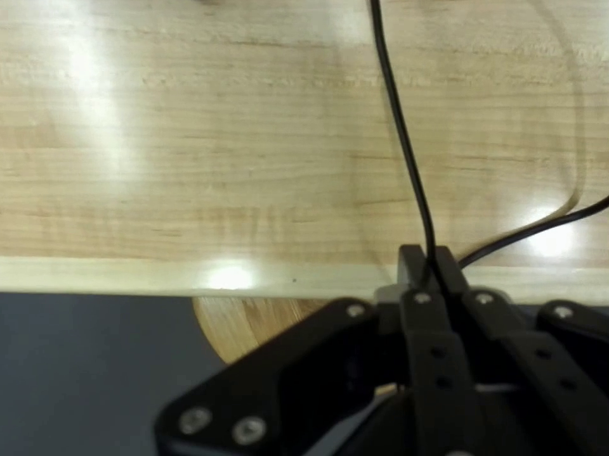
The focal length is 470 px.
So how far away from us is pixel x=488, y=66 in this picture? I need it in millimeters. Roughly is fine. Leave out the unit.
184
Pixel x=63, y=246 or pixel x=146, y=46: which one is farther away from the camera?
pixel x=63, y=246
Can you see whether pixel x=217, y=416 or pixel x=132, y=198 is farther from the camera?
pixel x=132, y=198
Depth to pixel x=163, y=213, please. I need it in millimeters. Roughly is fine. Leave out the unit.
221
Length of the straight line joining pixel x=217, y=416 and pixel x=132, y=198? I need it in millimeters. Roughly is fine. Leave out the unit.
157
Camera distance of pixel x=255, y=239? I need it in millimeters. Roughly is fine. Leave out the unit.
220
how far between pixel x=255, y=239 and pixel x=163, y=213
I need it in millimeters. Roughly is fine. Leave out the unit.
44
